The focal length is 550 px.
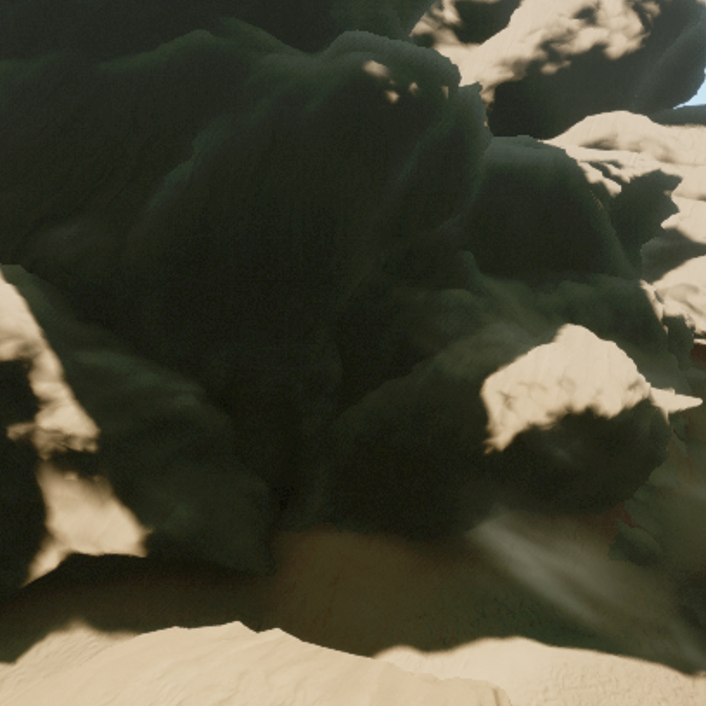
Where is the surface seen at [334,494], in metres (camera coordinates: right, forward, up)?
(-0.78, 29.86, -7.19)

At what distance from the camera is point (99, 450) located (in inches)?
1035

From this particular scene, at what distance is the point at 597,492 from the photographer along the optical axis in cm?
2697

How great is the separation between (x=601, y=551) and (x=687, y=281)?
141ft

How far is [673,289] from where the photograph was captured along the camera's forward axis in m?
60.5

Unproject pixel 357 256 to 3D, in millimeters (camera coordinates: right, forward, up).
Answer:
(358, 32748, 5809)

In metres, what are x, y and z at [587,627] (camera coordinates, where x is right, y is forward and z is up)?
(10.99, 25.92, -12.65)

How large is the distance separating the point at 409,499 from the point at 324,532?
447cm

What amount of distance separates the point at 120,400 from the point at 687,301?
194 feet

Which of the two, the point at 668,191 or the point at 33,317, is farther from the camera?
the point at 668,191

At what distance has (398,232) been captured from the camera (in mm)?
36098

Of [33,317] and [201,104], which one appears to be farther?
[201,104]

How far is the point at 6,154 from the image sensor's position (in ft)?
117

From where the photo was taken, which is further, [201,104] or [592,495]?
[201,104]

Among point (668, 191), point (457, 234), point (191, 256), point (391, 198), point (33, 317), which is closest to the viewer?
point (33, 317)

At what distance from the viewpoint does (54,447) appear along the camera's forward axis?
85.0 feet

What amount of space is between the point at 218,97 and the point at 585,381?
27923 millimetres

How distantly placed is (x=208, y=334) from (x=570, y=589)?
2385 centimetres

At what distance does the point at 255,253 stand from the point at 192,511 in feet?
45.1

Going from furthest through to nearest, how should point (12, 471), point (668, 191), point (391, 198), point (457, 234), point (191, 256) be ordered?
point (668, 191) → point (457, 234) → point (391, 198) → point (191, 256) → point (12, 471)

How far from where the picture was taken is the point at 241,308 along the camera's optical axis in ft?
110

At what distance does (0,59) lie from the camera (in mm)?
39950

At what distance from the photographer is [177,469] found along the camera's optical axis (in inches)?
1092
